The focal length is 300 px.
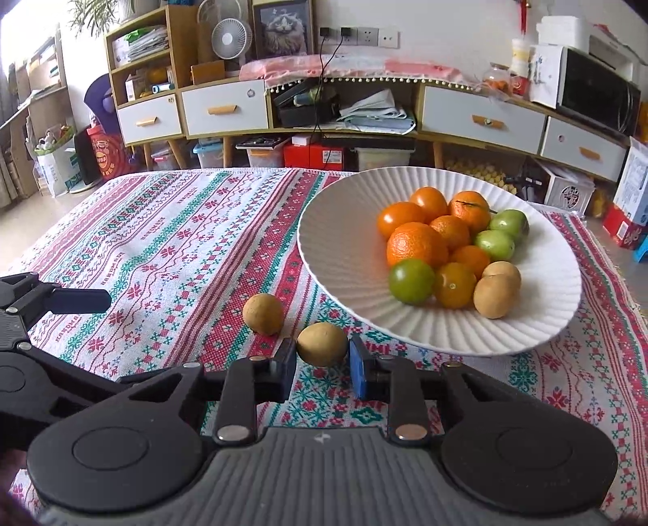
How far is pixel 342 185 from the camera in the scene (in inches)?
9.93

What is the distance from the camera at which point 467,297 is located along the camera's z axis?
0.532ft

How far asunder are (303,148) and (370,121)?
0.276 metres

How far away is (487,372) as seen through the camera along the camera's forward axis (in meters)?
0.152

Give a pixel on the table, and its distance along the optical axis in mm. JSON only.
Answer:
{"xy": [170, 251], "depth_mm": 255}

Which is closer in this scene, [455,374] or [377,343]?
[455,374]

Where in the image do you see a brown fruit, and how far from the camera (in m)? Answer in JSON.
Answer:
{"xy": [322, 344], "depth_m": 0.136}

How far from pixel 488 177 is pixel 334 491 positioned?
131.4cm

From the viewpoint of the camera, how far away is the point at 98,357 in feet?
0.542

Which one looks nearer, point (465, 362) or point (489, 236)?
point (465, 362)

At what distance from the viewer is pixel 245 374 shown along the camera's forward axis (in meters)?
0.083

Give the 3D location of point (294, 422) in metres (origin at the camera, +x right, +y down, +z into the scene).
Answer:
(-0.014, 0.076, 0.142)

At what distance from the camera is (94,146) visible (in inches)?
46.33

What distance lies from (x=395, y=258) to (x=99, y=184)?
5.894 feet

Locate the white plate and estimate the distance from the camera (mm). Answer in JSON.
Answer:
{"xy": [344, 259], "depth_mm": 201}

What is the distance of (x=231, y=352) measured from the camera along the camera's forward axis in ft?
0.576

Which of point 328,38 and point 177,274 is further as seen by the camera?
point 328,38

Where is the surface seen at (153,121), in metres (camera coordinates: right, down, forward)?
(-0.723, -0.662, 1.029)

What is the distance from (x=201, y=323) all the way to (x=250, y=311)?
0.041 meters

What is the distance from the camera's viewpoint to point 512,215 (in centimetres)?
19.7
